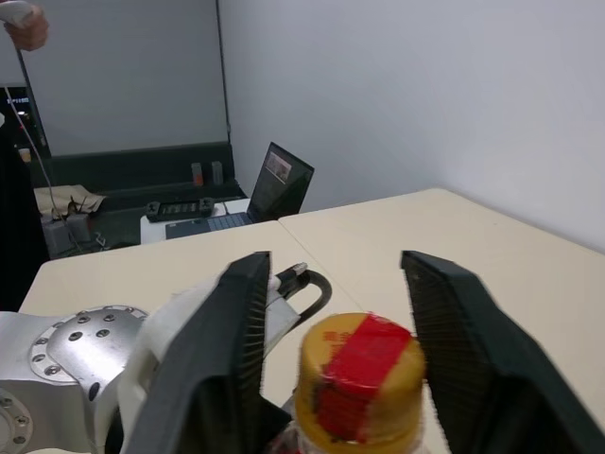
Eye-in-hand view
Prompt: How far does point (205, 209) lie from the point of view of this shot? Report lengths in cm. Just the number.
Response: 113.0

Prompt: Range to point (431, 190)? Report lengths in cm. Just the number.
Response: 84.3

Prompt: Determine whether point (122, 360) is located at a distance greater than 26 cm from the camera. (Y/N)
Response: N.

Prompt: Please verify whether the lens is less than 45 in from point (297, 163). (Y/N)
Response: Y.

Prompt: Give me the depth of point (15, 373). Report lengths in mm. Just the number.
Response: 160

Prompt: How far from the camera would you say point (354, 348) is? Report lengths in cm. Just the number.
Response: 7.9

